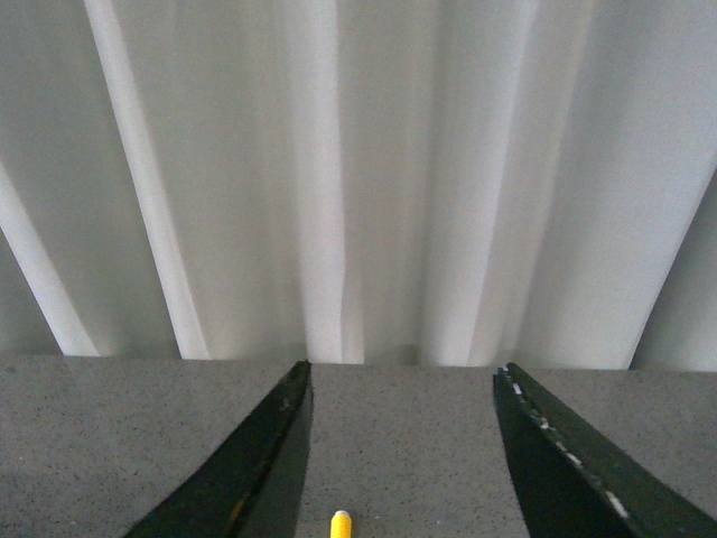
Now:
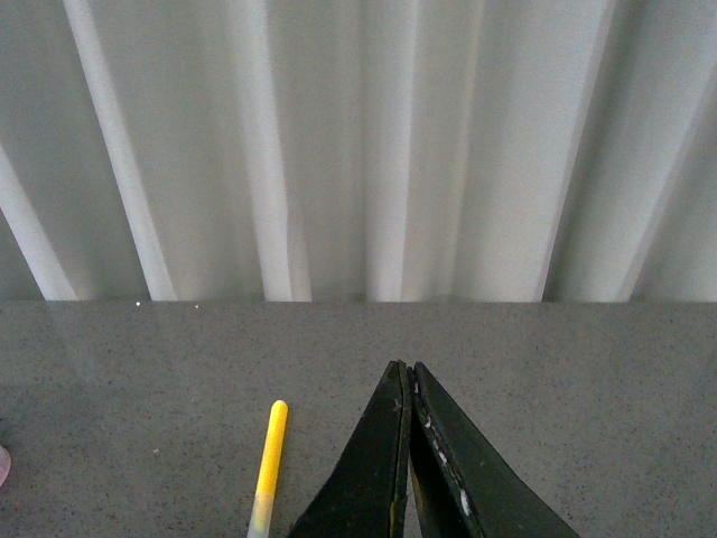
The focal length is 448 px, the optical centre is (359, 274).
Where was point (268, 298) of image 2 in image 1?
[313, 359]
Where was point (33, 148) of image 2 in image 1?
[51, 193]
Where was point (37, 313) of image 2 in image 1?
[53, 372]
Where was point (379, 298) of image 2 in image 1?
[441, 362]
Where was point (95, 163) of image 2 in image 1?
[121, 205]
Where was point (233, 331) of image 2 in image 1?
hidden
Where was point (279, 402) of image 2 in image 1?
[341, 513]
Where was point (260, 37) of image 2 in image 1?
[326, 71]
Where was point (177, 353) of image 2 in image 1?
[213, 433]
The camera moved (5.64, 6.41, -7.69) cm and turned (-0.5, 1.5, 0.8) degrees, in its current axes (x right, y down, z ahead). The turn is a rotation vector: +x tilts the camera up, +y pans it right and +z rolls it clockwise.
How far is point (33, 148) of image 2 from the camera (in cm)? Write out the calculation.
Match in image 1: (51, 193)
Lens distortion: small
Without the rotation = (51, 193) rotated by (0.5, -1.5, -0.8) degrees = (32, 192)
Parallax in y = 192 - 148 = 44 px
Pixels from centre = 192 - 274 = -82 px
Depth = (focal length · move down - pixels from centre · move ahead) / parallax = (448 · 6.41 - (-82) · (-7.69)) / 44 = (2871.68 - 630.58) / 44 = 2241.1 / 44 = 50.9 cm
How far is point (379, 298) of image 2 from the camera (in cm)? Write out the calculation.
Match in image 1: (441, 362)
Lens distortion: small
Without the rotation = (441, 362) rotated by (0.5, -1.5, -0.8) degrees = (430, 356)
Parallax in y = 356 - 298 = 58 px
Pixels from centre = 356 - 274 = 82 px
Depth = (focal length · move down - pixels from centre · move ahead) / parallax = (448 · 6.41 - 82 · (-7.69)) / 58 = (2871.68 - (-630.58)) / 58 = 3502.26 / 58 = 60.4 cm
